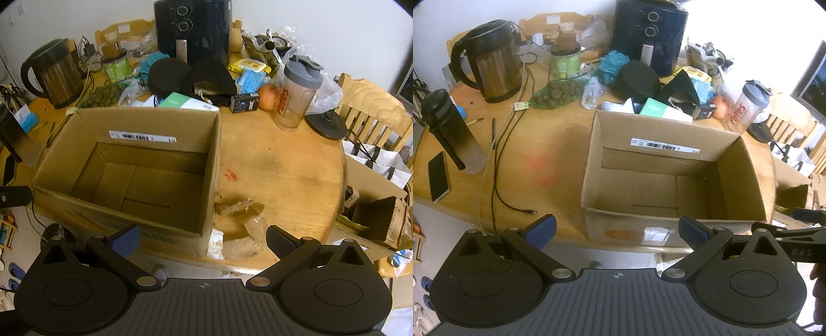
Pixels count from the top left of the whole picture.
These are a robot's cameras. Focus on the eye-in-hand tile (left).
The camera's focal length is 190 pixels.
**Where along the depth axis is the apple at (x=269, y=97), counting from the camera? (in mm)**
around 445 mm

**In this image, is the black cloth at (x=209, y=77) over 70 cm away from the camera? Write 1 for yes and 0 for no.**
0

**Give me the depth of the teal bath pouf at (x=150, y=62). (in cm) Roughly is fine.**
around 48 cm

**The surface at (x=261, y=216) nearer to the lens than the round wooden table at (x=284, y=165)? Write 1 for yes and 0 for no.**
1

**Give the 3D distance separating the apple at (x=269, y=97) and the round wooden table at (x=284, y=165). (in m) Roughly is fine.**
around 0.19 m

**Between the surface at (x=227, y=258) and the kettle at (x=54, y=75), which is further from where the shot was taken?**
the kettle at (x=54, y=75)

